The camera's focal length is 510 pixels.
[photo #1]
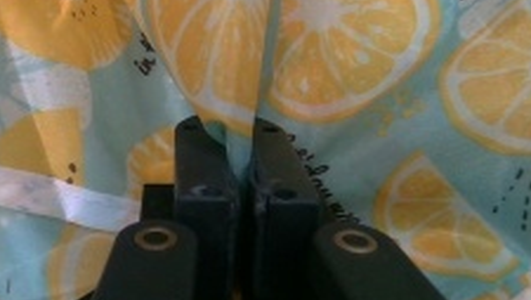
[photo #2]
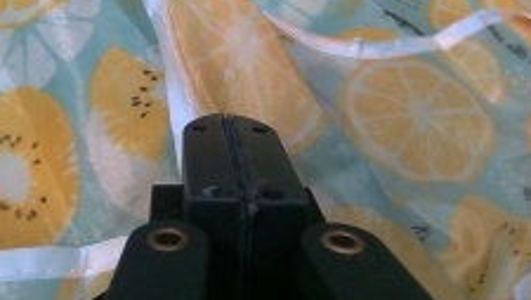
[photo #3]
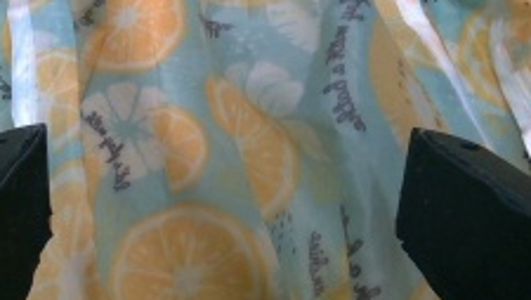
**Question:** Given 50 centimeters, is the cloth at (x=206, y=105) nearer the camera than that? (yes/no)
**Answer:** yes

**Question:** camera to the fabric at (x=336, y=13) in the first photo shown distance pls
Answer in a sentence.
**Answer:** The camera sees the fabric at (x=336, y=13) in the first photo shown at a depth of 13.2 centimeters.

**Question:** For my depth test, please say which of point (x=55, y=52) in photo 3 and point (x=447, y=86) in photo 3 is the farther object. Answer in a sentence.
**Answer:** Comparing how far point (x=55, y=52) in photo 3 and point (x=447, y=86) in photo 3 are from the camera, the farther is point (x=447, y=86) in photo 3.

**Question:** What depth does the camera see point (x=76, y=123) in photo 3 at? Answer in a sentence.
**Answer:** The camera sees point (x=76, y=123) in photo 3 at a depth of 14.0 centimeters.

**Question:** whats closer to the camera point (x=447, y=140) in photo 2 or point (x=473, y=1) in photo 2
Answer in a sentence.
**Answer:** In the depth comparison of point (x=447, y=140) in photo 2 and point (x=473, y=1) in photo 2, the closer one is point (x=447, y=140) in photo 2.

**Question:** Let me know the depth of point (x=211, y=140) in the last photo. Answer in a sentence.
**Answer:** The distance from the camera to point (x=211, y=140) in the last photo is 19.4 centimeters.

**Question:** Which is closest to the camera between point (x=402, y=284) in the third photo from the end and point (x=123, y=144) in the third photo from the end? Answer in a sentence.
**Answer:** Between point (x=402, y=284) in the third photo from the end and point (x=123, y=144) in the third photo from the end, the one closer to the camera is point (x=402, y=284) in the third photo from the end.

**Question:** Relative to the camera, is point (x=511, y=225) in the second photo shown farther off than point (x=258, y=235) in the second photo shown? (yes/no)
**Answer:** yes

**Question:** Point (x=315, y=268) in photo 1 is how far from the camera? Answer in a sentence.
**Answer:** Measured from the camera, point (x=315, y=268) in photo 1 is 7.3 centimeters away.

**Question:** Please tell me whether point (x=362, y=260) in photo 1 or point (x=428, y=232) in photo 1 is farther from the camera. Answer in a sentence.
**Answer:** Checking point (x=362, y=260) in photo 1 against point (x=428, y=232) in photo 1, the farther from the camera turns out to be point (x=428, y=232) in photo 1.

